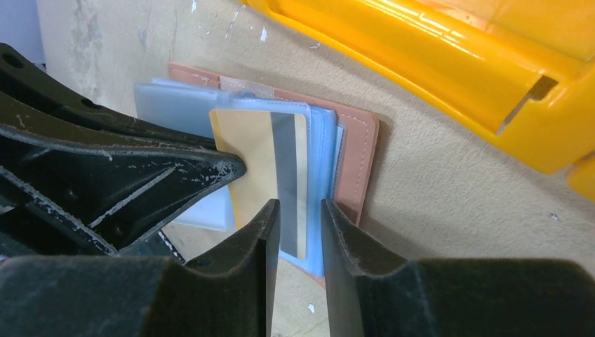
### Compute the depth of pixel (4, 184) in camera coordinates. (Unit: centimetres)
12.0 centimeters

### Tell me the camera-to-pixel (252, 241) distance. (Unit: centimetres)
9.0 centimeters

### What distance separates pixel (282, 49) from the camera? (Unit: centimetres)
15.9 centimeters

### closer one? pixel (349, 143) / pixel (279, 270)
Pixel (349, 143)

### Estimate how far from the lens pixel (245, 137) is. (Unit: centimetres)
16.0 centimeters

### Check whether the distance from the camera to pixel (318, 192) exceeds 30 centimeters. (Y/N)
N

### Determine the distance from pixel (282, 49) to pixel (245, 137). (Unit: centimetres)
5.0 centimeters

